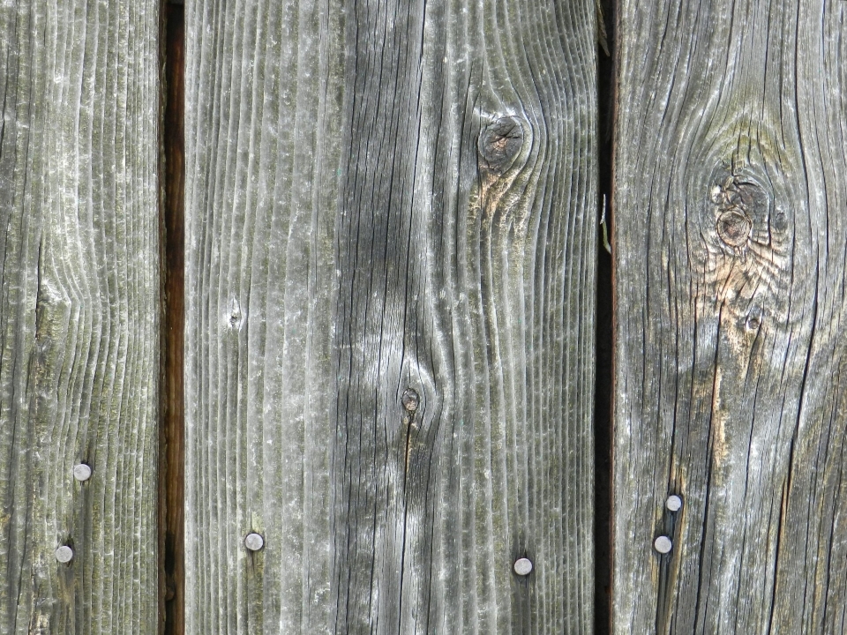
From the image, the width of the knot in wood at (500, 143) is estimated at 1.6 centimetres.
